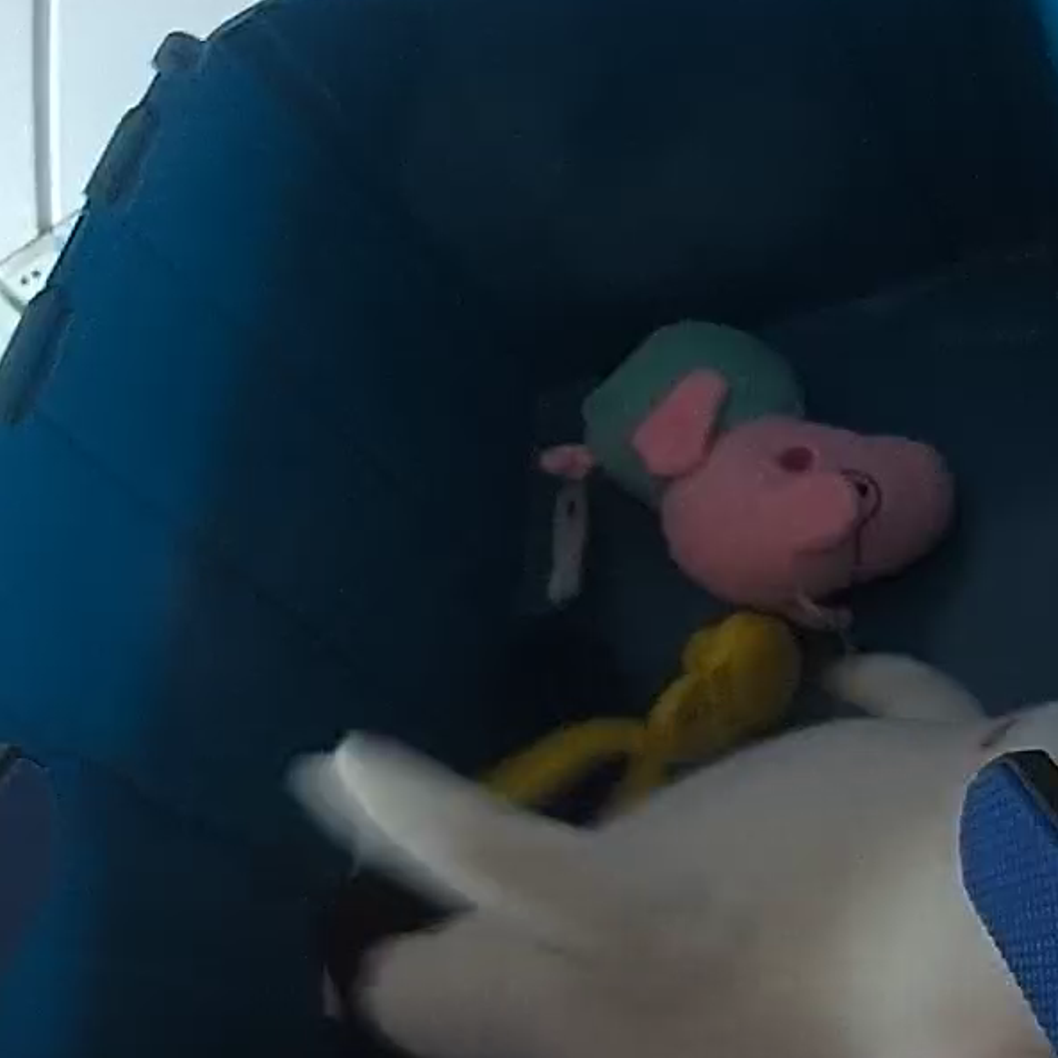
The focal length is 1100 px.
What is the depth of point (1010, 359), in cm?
50.2
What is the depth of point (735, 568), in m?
0.455
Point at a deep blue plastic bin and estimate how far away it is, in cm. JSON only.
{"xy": [867, 50], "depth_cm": 46.7}
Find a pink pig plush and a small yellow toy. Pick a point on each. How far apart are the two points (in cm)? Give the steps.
Pink pig plush: at (778, 509), depth ≈ 44.5 cm
Small yellow toy: at (737, 678), depth ≈ 44.3 cm
Offset across the image ≈ 7.2 cm
Depth offset = 44.5 - 44.3 = 0.2 cm
Straight-line distance = √(offset across the image² + depth offset²) = √(7.2² + 0.2²) = 7.2 cm
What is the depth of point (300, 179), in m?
0.525
